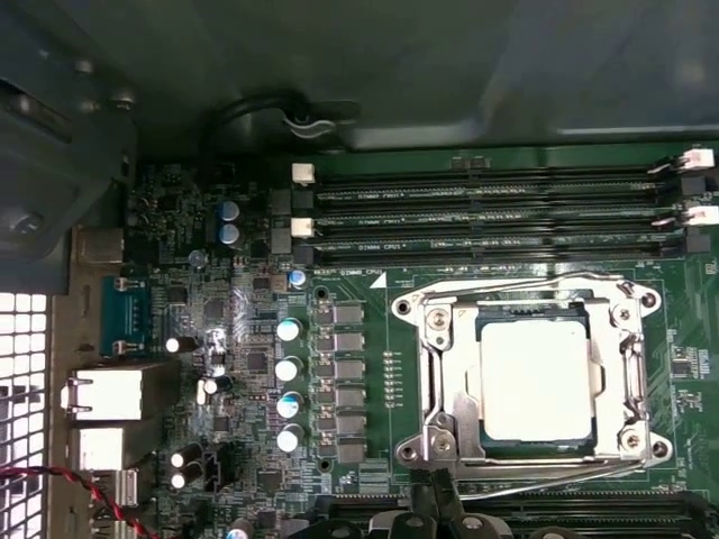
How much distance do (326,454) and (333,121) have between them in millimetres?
125

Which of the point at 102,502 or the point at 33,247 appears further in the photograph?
the point at 102,502

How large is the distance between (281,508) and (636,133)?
0.655 ft

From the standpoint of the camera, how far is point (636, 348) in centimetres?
16.3

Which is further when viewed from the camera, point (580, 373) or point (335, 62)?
point (580, 373)

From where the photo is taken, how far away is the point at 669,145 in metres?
0.174

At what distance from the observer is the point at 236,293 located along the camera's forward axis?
0.582 feet

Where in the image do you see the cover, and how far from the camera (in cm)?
[444,371], 16.6 cm

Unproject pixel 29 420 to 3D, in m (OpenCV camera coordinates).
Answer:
(-0.101, 0.044, 0.134)

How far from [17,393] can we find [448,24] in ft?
0.520

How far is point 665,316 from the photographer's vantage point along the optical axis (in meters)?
0.170

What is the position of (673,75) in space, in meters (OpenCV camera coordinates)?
(0.093, -0.059, 0.131)

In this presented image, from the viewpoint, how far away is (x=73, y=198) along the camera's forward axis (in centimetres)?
12.3

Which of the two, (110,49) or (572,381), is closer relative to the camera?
(110,49)

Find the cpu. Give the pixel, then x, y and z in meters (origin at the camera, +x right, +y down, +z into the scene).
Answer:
(537, 377), at (0.065, 0.038, 0.162)

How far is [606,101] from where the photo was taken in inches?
5.76

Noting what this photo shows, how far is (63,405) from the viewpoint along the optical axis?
0.146 metres

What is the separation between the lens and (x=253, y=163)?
18.2 cm
